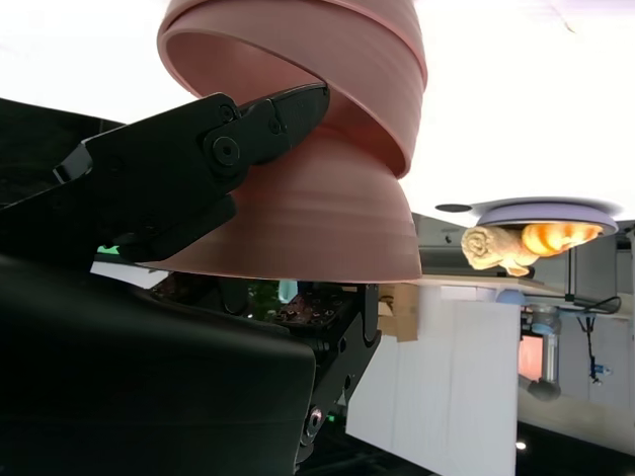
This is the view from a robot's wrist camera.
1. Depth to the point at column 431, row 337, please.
218.9 centimeters
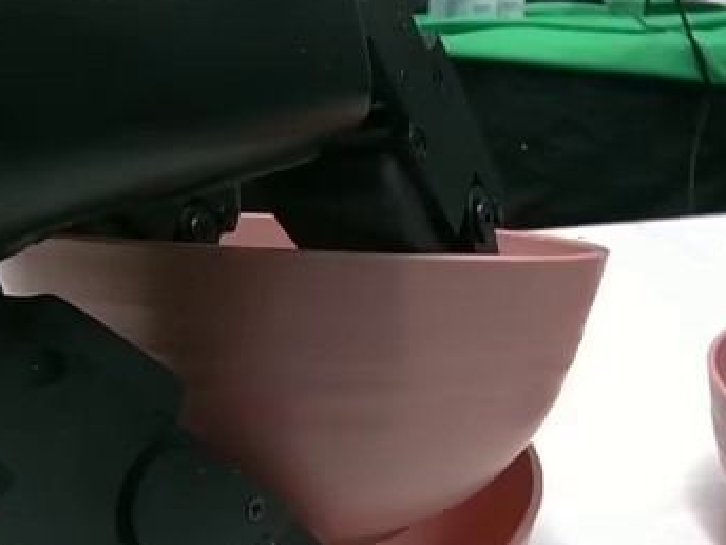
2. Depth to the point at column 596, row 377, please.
37.1 centimeters
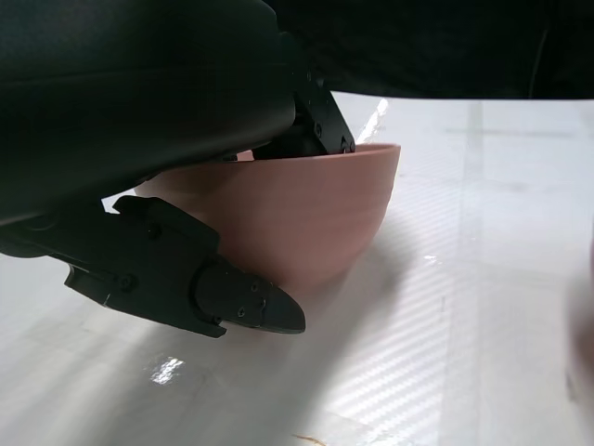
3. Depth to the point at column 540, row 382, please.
13.2 centimeters
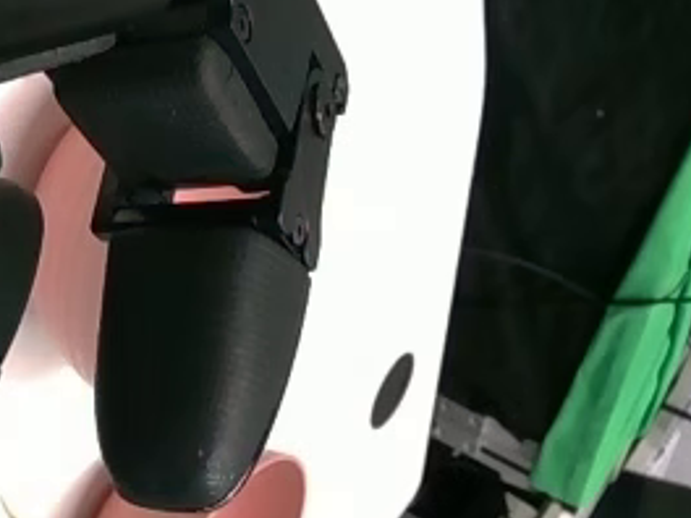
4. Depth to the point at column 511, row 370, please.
121.7 centimeters
